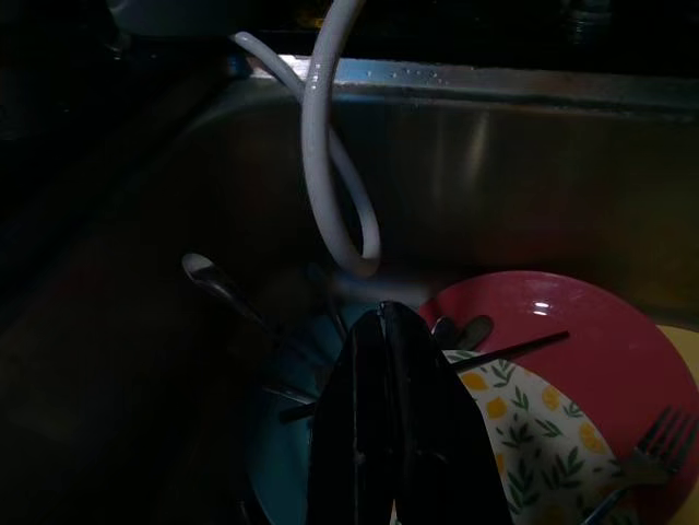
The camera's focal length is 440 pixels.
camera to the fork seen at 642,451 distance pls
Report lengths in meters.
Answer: Approx. 0.269 m.
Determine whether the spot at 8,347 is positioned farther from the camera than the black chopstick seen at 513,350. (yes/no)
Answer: No.
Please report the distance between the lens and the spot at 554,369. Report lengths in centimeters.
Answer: Approx. 32.7 cm.
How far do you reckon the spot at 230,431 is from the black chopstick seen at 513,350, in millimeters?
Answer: Approx. 218 mm.
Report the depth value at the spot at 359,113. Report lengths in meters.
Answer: Approx. 0.317 m.
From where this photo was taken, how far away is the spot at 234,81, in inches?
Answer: Approx. 12.8 in.
